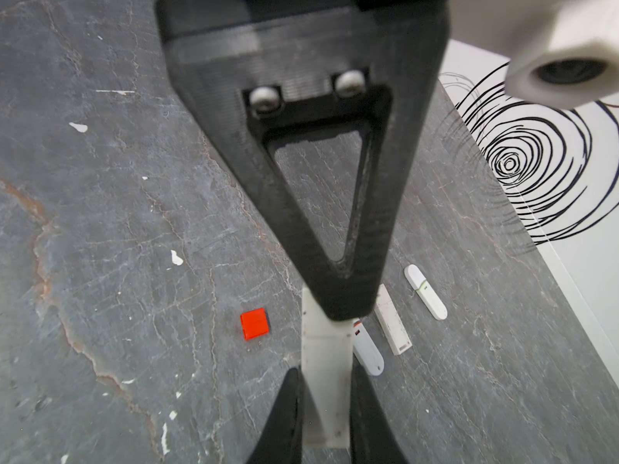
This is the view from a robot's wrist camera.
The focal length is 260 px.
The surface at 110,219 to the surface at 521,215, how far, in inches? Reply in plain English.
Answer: The direct distance between the surface at 110,219 and the surface at 521,215 works out to 23.3 in.
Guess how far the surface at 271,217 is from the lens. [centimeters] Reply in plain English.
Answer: The range from the camera to the surface at 271,217 is 7.3 cm.
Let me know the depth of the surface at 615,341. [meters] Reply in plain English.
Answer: In this image, the depth of the surface at 615,341 is roughly 0.365 m.
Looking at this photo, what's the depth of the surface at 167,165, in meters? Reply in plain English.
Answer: The estimated depth of the surface at 167,165 from the camera is 0.215 m.
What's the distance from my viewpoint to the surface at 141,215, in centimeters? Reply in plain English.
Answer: The range from the camera to the surface at 141,215 is 19.2 cm.
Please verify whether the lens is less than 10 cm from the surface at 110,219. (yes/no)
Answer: no
